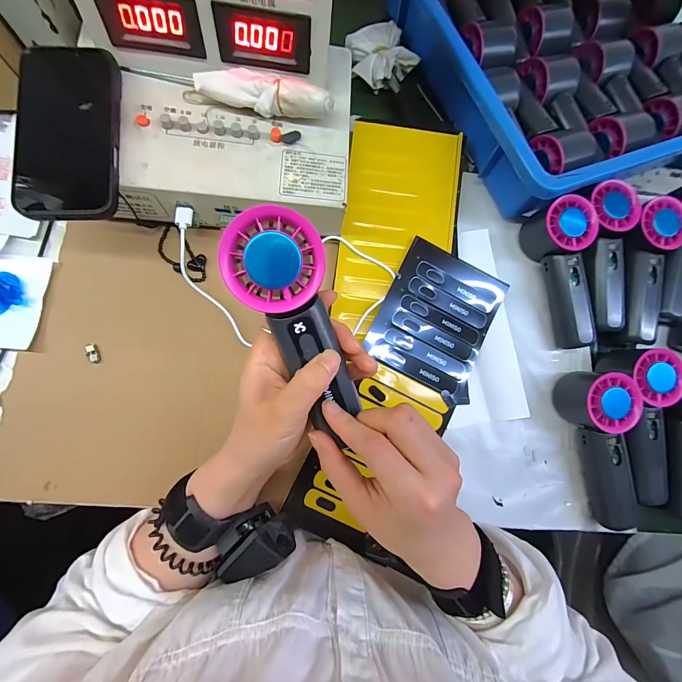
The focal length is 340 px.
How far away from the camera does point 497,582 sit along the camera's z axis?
0.236m

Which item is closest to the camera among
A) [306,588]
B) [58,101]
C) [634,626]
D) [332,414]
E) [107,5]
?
[332,414]

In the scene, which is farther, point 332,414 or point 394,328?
point 394,328

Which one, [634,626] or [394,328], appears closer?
[394,328]

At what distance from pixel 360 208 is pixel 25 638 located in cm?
42.8

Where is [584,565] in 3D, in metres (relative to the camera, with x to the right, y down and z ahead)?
(0.459, 0.423, 0.632)

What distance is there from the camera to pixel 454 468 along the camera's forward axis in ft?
0.660

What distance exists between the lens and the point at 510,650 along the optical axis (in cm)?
23.4

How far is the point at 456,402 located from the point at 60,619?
351 millimetres

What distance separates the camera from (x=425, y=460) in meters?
0.194

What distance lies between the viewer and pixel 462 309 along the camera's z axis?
1.169 ft

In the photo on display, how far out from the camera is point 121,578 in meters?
0.243

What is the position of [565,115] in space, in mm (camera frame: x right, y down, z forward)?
(250, -251, 376)

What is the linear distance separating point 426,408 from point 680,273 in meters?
0.319

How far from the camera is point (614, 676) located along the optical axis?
0.832ft

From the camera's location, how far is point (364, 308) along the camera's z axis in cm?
34.7

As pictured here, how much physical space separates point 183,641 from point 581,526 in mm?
379

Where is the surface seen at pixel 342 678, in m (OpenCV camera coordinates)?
(0.001, 0.188, 0.189)

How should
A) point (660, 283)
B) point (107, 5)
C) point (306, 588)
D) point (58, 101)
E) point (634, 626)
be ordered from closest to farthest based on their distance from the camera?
point (306, 588)
point (107, 5)
point (58, 101)
point (660, 283)
point (634, 626)

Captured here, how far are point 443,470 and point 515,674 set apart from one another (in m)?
0.170

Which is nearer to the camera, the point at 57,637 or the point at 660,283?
the point at 57,637

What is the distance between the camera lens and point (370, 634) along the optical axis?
22.2 centimetres

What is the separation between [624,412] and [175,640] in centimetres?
40.5
